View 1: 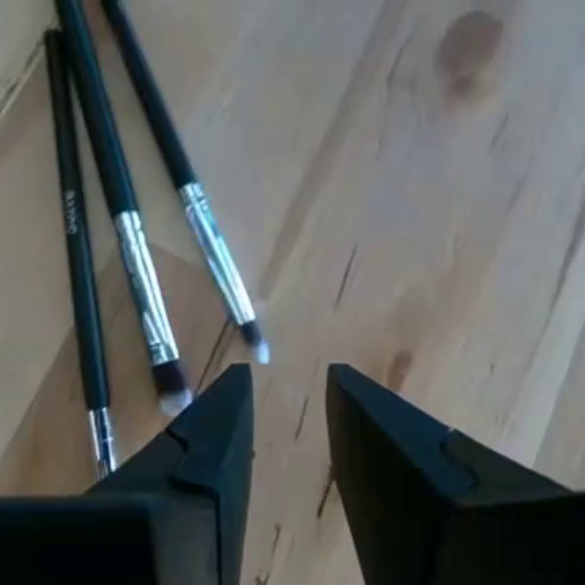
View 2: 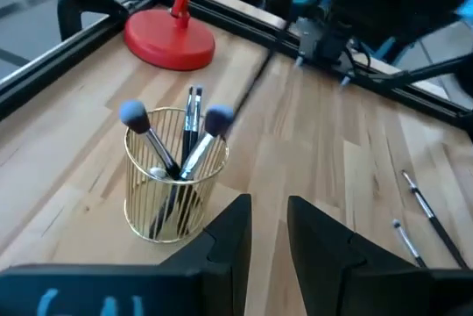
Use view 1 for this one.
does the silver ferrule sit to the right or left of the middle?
left
